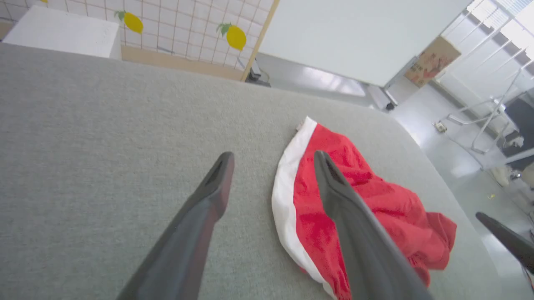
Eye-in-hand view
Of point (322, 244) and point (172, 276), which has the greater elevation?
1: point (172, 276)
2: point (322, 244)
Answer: 1
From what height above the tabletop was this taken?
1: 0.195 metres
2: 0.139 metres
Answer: 1
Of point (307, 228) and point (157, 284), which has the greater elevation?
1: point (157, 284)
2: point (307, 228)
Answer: 1
